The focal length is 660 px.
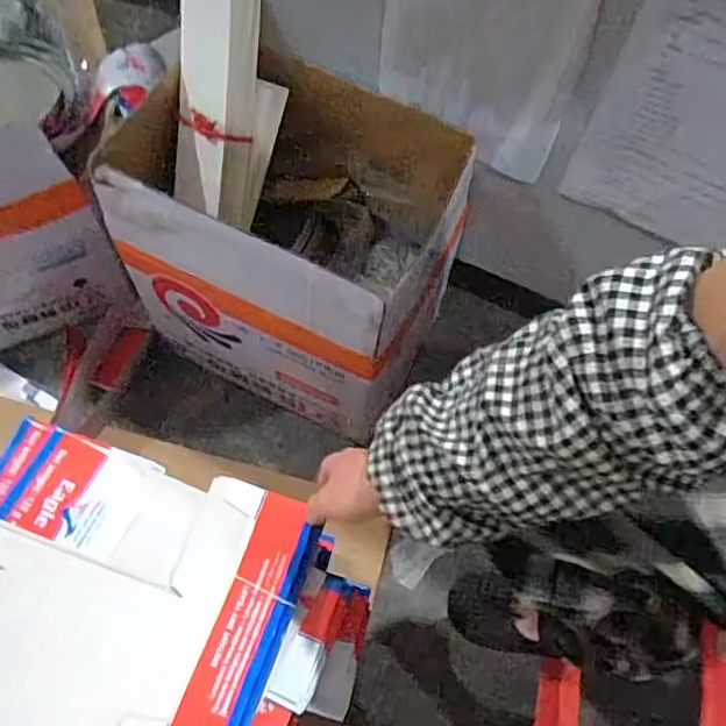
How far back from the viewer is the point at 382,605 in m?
0.899

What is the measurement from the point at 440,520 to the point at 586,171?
1.556 feet

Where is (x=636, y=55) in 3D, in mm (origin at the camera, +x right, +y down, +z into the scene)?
(243, -272, 587)

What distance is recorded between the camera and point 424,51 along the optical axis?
27.42 inches

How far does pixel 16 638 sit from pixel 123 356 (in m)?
0.537

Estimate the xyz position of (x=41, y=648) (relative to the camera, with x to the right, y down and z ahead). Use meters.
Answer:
(-0.276, 0.245, 0.568)

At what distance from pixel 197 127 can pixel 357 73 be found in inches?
7.65

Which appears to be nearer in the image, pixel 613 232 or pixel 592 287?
pixel 592 287

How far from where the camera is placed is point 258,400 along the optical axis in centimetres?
102.8

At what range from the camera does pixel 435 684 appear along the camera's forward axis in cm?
88.4

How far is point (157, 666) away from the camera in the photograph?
567mm

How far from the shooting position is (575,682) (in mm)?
741

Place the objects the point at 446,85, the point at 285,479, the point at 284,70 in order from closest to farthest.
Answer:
the point at 446,85, the point at 284,70, the point at 285,479

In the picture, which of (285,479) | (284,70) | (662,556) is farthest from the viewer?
(285,479)

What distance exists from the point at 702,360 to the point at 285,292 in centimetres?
49.2

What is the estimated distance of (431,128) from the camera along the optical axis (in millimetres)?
763

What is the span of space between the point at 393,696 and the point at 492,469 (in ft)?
2.043

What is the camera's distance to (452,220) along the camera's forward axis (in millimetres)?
850

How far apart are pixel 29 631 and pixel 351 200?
2.021ft

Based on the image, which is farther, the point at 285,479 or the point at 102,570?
the point at 285,479

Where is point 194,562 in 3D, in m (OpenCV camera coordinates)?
(-0.155, 0.183, 0.610)

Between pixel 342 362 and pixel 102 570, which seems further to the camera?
pixel 342 362

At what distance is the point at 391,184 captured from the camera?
2.779ft
